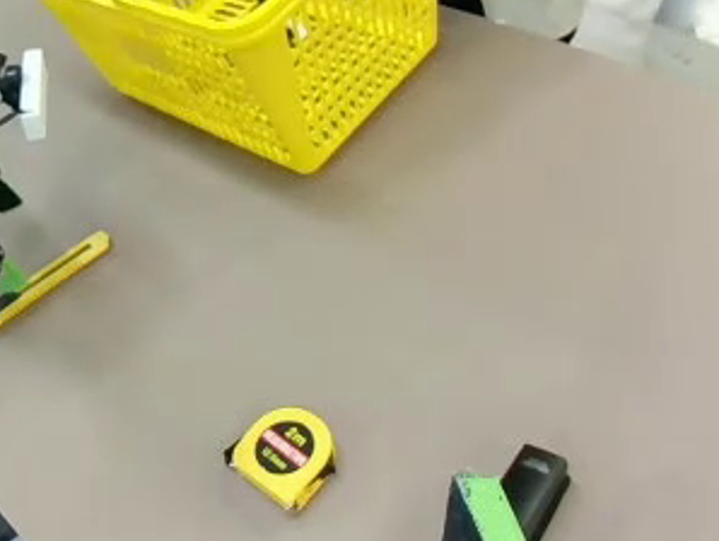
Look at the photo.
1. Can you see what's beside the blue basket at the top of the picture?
The basket at the top is yellow, not blue.
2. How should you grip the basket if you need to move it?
Grip it firmly by its rim and keep it level so that nothing inside spills out.
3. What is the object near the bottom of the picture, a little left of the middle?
A tape measure
4. The tape measure at pixel 285,457 and the spot at pixel 490,245: which one is nearer to the camera? Use a full sentence.
Between the tape measure at pixel 285,457 and the spot at pixel 490,245, the one closer to the camera is the tape measure at pixel 285,457.
5. Which object, the spot at pixel 599,245 or the spot at pixel 273,489, has more distance to the camera? Use a full sentence.
Of the spot at pixel 599,245 and the spot at pixel 273,489, the one farther from the camera is the spot at pixel 599,245.
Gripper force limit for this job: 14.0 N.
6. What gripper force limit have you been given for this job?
14.0 N
7. Compared to the spot at pixel 95,445, how much farther from the lens is the knife at pixel 39,281? Use millimetres. Use a full sentence.
The knife at pixel 39,281 is farther from the camera than the spot at pixel 95,445 by 100 millimeters.
8. Please give distance of the spot at pixel 273,489 from the tape measure at pixel 285,457. Use millimetres. Use a full sentence.
The Euclidean distance from the spot at pixel 273,489 to the tape measure at pixel 285,457 measures 22 millimeters.
